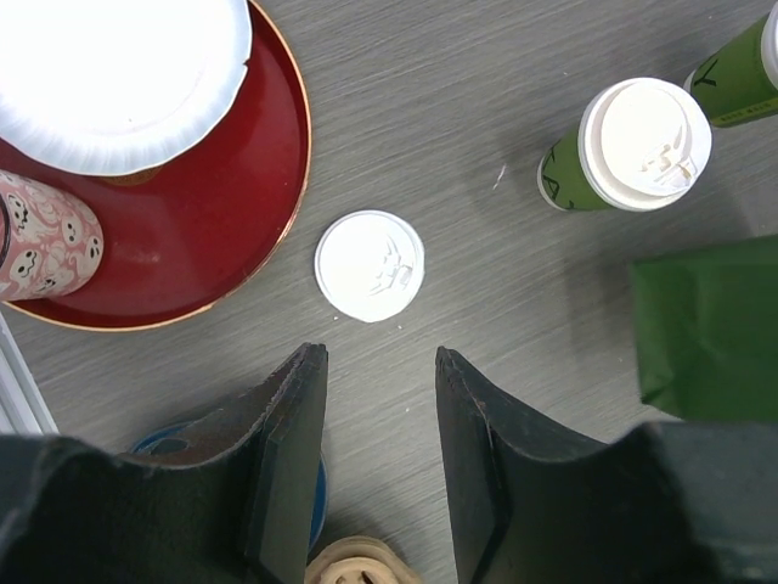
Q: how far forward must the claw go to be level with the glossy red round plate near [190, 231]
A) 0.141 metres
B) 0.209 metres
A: B
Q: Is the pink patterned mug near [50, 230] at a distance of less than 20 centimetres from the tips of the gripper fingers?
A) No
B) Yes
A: A
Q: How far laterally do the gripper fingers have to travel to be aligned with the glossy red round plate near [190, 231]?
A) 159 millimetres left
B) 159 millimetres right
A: A
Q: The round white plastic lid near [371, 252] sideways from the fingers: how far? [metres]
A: 0.010 metres left
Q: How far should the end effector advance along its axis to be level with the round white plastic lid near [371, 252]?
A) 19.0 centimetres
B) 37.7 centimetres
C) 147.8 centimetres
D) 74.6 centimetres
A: A
